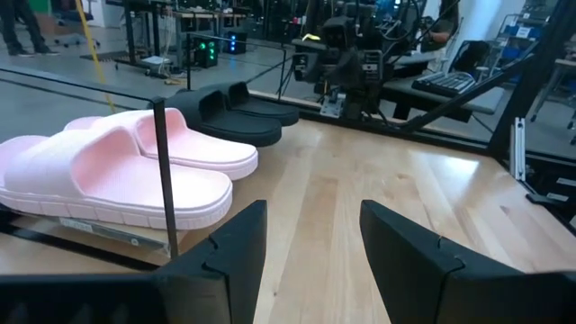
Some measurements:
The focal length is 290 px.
<question>From the camera, how far is point x=364, y=294, in centimetres? No need to be exact. Don't use digits.</question>
<answer>Thirty centimetres</answer>
<question>Is point x=479, y=118 nearer the camera than point x=370, y=287, or is it the reverse?</question>
<answer>Point x=370, y=287</answer>
<question>Which of point x=62, y=169 and point x=274, y=18 is at the greater distance from the camera?</question>
<answer>Point x=274, y=18</answer>
